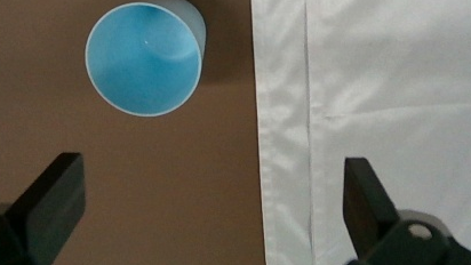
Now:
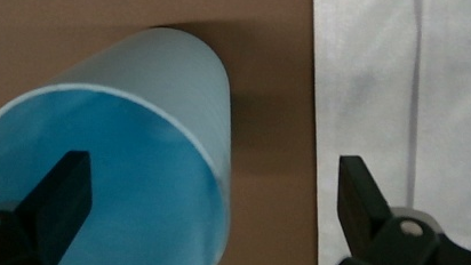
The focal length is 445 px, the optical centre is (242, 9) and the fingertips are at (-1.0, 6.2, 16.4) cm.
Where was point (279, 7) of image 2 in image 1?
out of view
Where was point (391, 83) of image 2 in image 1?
[293, 27]
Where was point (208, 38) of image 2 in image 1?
[195, 2]
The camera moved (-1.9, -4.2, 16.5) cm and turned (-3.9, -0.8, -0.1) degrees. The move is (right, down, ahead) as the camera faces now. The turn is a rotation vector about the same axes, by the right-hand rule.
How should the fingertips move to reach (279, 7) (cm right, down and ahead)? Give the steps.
Match in image 1: out of view, so can't triangulate
Depth: about 18.8 cm
Right of the camera = (x - centre x) * depth / focal length = (279 - 242) * 18.8 / 445 = 1.6 cm
Down from the camera = (y - centre y) * depth / focal length = (7 - 9) * 18.8 / 445 = -0.1 cm
From the fingertips = (right, down, depth) - fingertips = (1.6, -0.1, 18.8) - (-1.0, 6.2, 16.4) = (2.6, -6.3, 2.4) cm
Would the fingertips close on that exact spot? no
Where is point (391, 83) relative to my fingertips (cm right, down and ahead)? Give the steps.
Match in image 1: (293, 27)
Lens distortion: small
Without the rotation = (293, 27) rotated by (3.9, 0.8, 0.1) degrees = (299, -3)
Disparity in x = 299 - 391 = -92 px
Pixels from centre = 299 - 242 = 57 px
Depth = (focal length * move right - pixels from centre * move ahead) / disparity = (445 * (-1.9) - 57 * 16.5) / (-92) = (-845.5 - 940.5) / (-92) = -1786 / (-92) = 19.4 cm
Right of the camera = (x - centre x) * depth / focal length = (391 - 242) * 19.4 / 445 = 6.5 cm
Down from the camera = (y - centre y) * depth / focal length = (83 - 9) * 19.4 / 445 = 3.2 cm
From the fingertips = (right, down, depth) - fingertips = (6.5, 3.2, 19.4) - (-1.0, 6.2, 16.4) = (7.5, -3.0, 3.0) cm
Would the fingertips close on that exact spot? no
